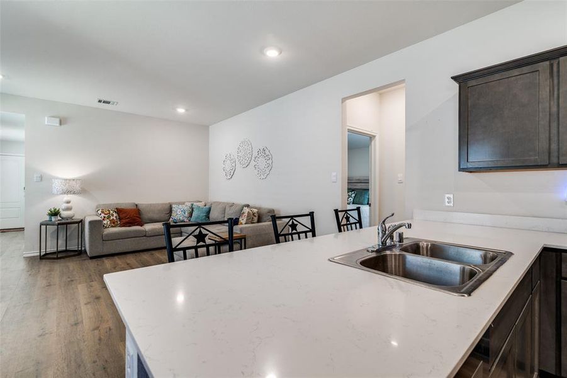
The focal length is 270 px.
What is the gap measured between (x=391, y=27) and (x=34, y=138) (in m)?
5.54

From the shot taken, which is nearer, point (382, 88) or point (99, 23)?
point (99, 23)

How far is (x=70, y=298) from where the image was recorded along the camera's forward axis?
2752 mm

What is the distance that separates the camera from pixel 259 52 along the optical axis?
280 cm

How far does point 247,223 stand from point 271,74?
220cm

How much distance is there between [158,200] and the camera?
18.7ft

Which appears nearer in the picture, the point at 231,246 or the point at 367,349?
the point at 367,349

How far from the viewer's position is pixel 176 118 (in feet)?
18.7

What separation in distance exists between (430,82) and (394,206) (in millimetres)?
1964

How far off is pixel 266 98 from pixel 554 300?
3935 mm

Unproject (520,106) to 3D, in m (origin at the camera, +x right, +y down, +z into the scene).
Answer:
(1.61, -0.56, 1.81)

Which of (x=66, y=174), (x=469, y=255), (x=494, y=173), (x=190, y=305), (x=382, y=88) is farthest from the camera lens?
(x=66, y=174)

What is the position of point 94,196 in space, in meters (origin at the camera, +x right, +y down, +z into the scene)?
(-3.54, 0.14, 4.98)

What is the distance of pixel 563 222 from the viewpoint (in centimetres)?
184

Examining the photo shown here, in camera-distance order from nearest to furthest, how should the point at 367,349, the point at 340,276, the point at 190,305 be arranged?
1. the point at 367,349
2. the point at 190,305
3. the point at 340,276

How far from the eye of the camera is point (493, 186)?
215cm

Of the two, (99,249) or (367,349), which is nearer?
(367,349)

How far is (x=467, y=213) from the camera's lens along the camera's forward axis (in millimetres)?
2266

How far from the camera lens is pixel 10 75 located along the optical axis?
137 inches

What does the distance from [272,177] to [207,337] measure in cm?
382

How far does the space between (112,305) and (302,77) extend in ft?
10.9

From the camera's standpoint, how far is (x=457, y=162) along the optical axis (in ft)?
7.63

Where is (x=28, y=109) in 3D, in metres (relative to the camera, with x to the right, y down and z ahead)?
(-4.20, -1.31, 4.38)
